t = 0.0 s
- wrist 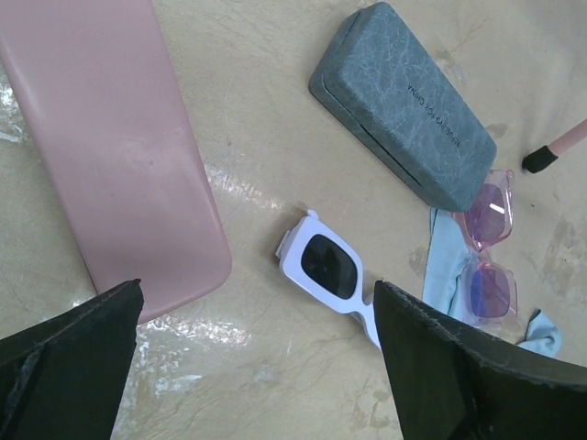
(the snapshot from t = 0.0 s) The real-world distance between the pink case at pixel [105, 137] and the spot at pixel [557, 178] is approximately 46.0cm.
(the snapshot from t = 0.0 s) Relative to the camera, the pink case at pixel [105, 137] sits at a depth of 17.6cm.
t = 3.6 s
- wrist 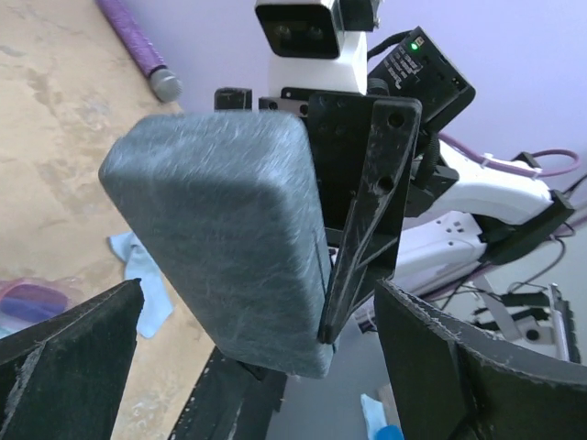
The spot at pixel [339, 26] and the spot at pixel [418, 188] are 16.7cm apart.
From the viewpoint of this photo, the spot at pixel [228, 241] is 13.2cm away.
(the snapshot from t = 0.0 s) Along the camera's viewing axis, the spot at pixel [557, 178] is 44.2cm out.
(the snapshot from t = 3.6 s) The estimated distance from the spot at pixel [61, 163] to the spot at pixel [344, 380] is 56.9cm.
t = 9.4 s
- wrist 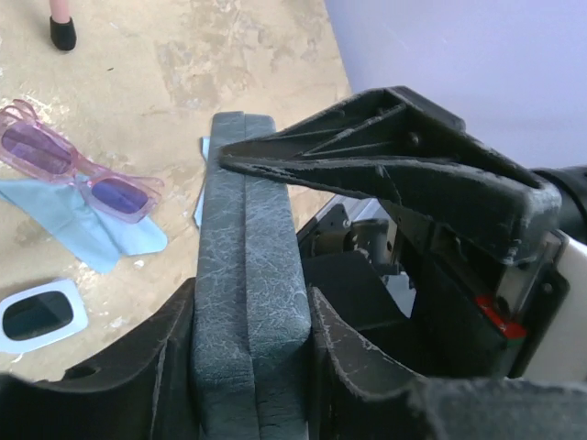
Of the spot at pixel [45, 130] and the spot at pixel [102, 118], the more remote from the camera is the spot at pixel [102, 118].
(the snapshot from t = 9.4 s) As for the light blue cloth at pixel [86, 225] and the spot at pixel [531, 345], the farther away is the light blue cloth at pixel [86, 225].
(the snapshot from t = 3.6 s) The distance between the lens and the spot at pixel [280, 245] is 12.7cm.
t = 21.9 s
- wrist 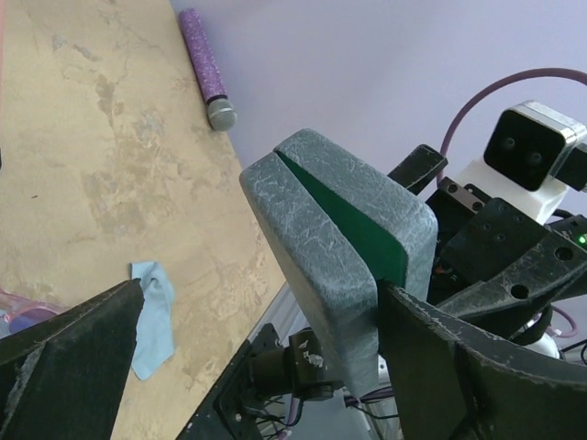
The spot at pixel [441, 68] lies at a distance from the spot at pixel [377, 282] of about 63.6cm.
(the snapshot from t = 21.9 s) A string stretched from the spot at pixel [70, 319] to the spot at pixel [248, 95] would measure 71.1cm.
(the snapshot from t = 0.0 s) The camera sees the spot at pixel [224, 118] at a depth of 23.5cm.
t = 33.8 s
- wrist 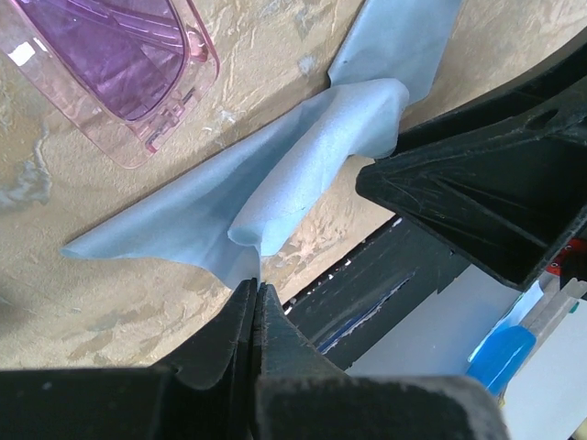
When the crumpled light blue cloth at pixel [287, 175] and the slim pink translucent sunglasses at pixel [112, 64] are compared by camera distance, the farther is the crumpled light blue cloth.
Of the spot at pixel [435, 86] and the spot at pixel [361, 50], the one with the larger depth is the spot at pixel [435, 86].
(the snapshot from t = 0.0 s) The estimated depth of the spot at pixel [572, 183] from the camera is 46.0cm.
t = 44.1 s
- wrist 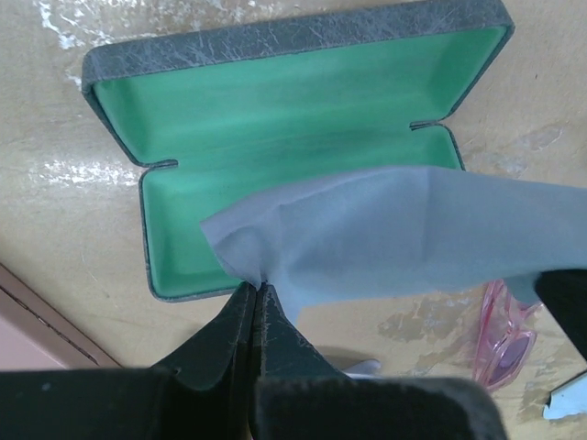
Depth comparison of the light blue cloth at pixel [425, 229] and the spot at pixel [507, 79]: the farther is the spot at pixel [507, 79].
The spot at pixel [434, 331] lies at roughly 29.2cm from the camera.
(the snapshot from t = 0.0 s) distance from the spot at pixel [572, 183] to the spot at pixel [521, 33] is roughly 18.8cm
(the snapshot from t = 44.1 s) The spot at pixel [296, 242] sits 13.3cm from the camera.
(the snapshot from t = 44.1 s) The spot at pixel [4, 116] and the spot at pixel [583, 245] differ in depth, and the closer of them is the spot at pixel [583, 245].
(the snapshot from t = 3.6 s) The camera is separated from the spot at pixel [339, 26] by 20.5cm.
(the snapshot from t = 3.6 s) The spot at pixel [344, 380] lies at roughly 70.7cm from the camera.
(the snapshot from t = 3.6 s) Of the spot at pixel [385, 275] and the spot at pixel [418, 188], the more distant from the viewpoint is the spot at pixel [418, 188].
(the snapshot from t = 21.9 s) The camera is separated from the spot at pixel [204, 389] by 48.2cm.
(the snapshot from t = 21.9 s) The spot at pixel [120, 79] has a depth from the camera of 52.4cm.
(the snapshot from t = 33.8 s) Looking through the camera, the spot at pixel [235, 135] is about 15.4cm away.
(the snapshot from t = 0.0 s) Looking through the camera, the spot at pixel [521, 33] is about 38.1cm away.
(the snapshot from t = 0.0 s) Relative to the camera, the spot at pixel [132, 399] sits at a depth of 22.3cm.
